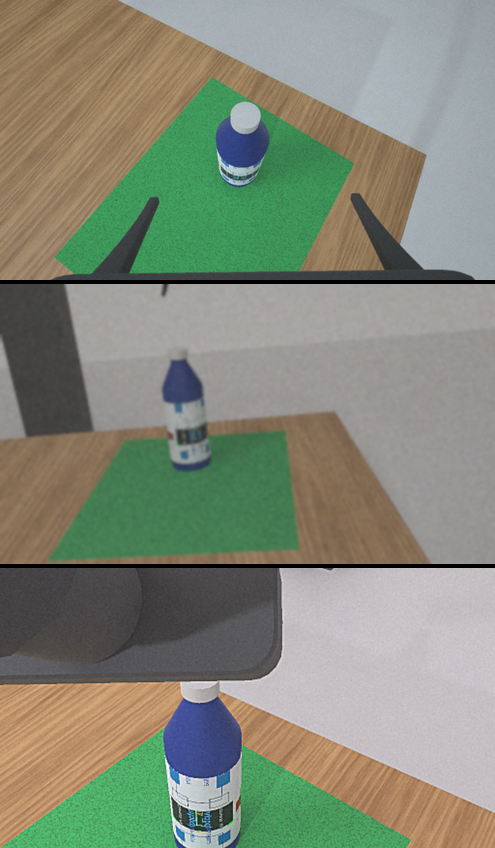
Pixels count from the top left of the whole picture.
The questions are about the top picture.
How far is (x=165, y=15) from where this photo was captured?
63.21 inches

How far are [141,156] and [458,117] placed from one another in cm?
171.2

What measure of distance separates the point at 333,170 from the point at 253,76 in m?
0.229

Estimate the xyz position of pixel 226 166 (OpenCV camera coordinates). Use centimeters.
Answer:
(-2.7, 3.4, 33.8)

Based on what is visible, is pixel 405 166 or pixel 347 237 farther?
pixel 405 166

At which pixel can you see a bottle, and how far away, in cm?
(241, 144), 28.5 cm

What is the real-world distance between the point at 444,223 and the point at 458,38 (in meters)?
1.223

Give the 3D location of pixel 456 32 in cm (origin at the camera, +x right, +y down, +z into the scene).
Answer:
(136.3, -69.8, 171.4)

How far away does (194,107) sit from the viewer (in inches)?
18.72

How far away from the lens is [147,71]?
49.8 cm

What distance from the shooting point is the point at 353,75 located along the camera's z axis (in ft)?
5.021

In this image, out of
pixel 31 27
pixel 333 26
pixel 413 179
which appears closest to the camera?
pixel 413 179

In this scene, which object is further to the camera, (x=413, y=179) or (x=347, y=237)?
(x=413, y=179)

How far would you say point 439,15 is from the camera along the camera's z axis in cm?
176.4

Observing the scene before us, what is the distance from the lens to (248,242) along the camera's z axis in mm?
396

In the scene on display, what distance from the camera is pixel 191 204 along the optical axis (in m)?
0.412

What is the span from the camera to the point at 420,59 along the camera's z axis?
1609 mm

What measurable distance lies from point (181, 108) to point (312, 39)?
1.370 meters
